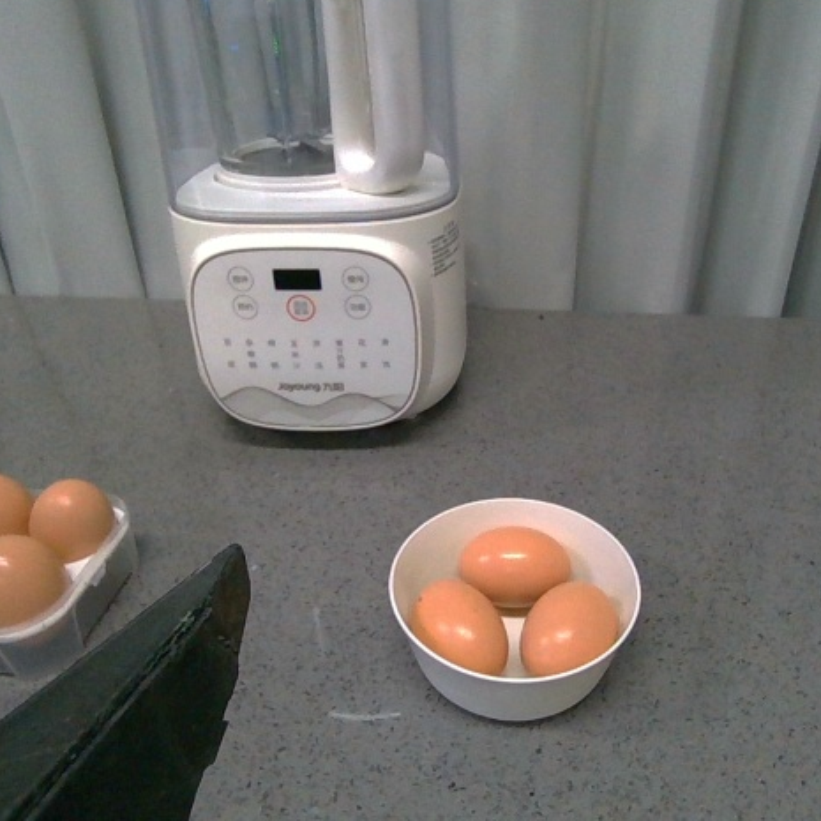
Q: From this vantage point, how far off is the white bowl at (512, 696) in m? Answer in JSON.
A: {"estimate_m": 0.301}
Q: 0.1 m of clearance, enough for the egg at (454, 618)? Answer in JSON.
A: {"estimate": true}
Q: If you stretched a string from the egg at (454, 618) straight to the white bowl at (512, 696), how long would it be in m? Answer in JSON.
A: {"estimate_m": 0.042}
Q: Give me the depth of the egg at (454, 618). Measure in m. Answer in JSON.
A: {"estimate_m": 0.320}
